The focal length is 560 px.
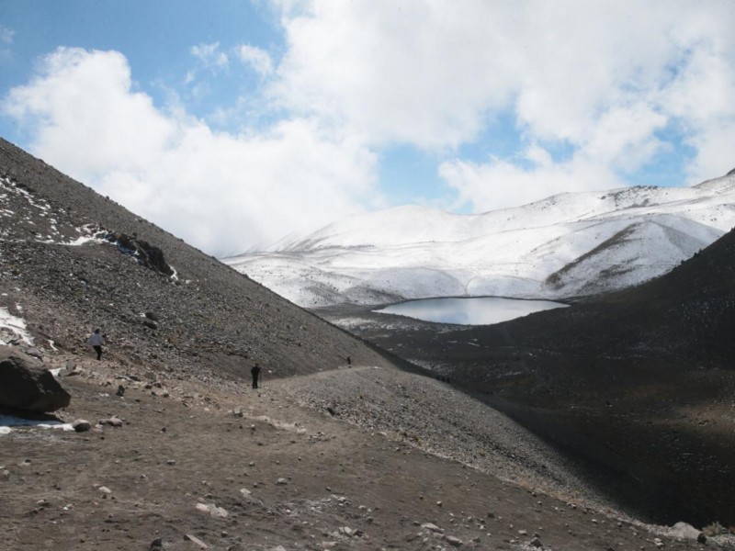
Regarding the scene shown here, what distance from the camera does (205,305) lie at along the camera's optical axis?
40281mm

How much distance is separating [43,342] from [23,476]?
37.6 feet

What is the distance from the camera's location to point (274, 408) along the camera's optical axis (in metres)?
23.7

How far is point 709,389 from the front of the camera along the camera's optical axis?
2026 inches

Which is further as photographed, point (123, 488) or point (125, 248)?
point (125, 248)

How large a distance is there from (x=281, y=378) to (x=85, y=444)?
23.1 m

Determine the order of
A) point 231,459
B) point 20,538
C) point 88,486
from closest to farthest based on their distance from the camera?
point 20,538, point 88,486, point 231,459

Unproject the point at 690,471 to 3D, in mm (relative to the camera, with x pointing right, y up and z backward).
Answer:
(21558, -13094, -37344)

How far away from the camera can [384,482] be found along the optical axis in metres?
16.0

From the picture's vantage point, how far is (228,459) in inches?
559

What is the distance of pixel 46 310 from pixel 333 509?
58.0ft

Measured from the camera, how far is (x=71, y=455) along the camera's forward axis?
11820 millimetres

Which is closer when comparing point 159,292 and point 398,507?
point 398,507

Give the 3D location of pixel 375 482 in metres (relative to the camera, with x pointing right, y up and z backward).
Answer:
(0.22, -5.84, -15.76)

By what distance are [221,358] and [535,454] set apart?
809 inches

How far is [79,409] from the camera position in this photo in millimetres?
14797

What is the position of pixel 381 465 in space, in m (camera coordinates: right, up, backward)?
(0.45, -5.97, -17.59)

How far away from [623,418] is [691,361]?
70.3ft

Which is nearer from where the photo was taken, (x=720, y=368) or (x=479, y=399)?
(x=479, y=399)

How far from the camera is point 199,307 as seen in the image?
39281 millimetres

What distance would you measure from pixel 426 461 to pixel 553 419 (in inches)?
1272

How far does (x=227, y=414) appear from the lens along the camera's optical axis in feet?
63.0

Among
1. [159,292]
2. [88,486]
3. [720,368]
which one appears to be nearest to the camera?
[88,486]
